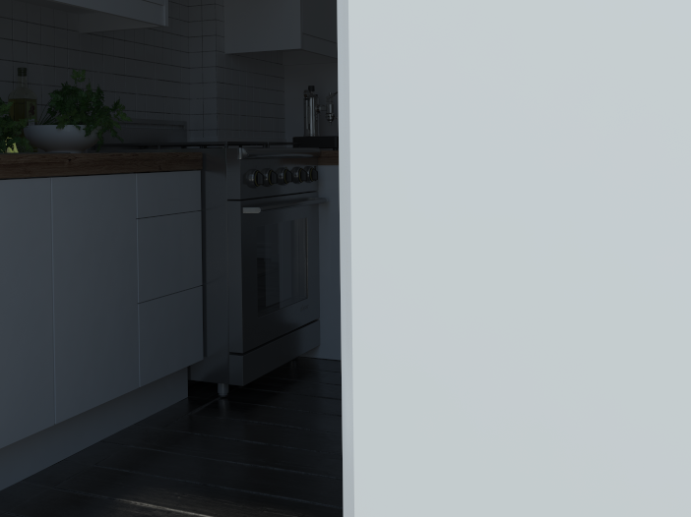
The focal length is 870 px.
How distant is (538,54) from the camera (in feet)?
1.34

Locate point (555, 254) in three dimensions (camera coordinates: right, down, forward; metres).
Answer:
(0.10, 0.00, 0.42)

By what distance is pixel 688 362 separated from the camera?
402 mm

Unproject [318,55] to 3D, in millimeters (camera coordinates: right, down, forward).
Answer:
(-137, -1044, 4379)

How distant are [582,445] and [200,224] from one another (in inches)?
106

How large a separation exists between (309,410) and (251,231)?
0.65m

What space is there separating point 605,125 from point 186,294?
8.73 ft

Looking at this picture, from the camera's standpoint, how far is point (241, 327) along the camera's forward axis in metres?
3.05

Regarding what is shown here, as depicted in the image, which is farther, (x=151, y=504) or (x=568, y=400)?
(x=151, y=504)

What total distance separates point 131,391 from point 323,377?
856 millimetres

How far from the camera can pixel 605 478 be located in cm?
42

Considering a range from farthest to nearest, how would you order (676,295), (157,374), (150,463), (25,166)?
(157,374)
(150,463)
(25,166)
(676,295)

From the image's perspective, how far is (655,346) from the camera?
406mm

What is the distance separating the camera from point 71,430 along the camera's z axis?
2.54m

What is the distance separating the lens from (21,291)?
86.7 inches

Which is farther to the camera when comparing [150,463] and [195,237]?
[195,237]

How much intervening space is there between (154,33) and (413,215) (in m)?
3.38

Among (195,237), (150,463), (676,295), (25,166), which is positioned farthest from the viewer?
(195,237)

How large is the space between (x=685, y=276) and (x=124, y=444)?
8.03 ft

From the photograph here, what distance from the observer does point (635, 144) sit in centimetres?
40

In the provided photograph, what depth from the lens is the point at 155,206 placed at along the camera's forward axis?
2.76m

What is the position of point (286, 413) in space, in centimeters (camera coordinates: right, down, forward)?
(-20, 51, 296)

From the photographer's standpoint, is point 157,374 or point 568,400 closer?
point 568,400
